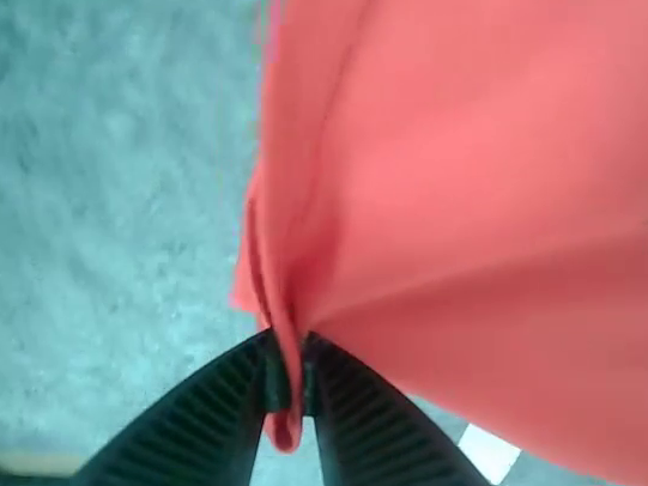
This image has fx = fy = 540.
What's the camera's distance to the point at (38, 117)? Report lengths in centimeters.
about 14 centimeters
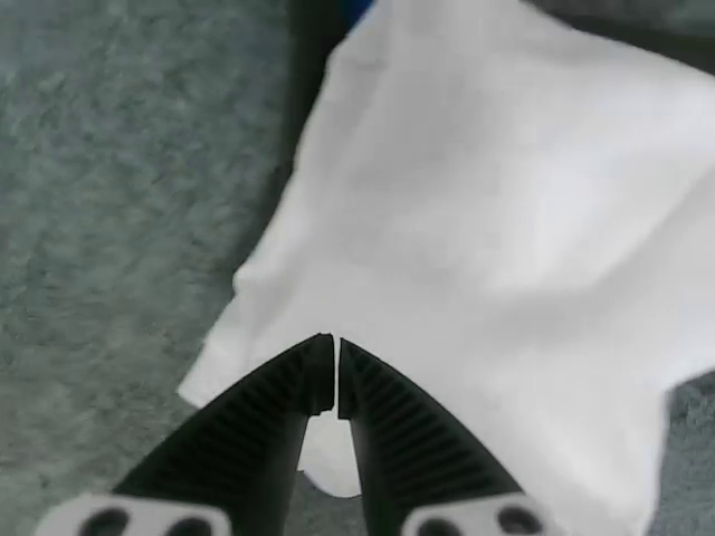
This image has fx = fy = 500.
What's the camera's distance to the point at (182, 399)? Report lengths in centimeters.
about 22 centimeters
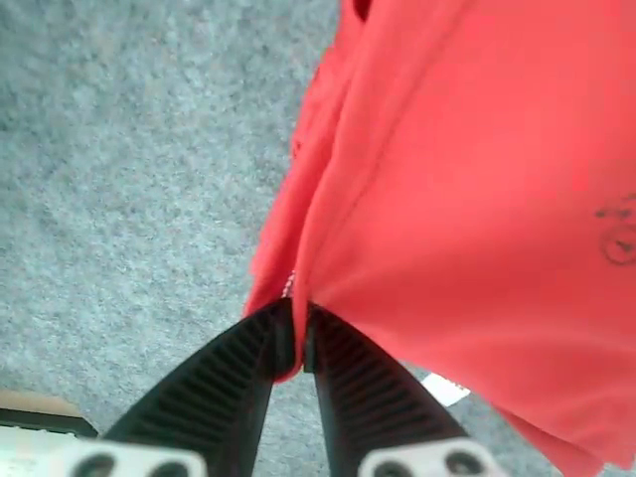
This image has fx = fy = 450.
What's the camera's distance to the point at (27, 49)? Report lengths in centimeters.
about 13 centimeters
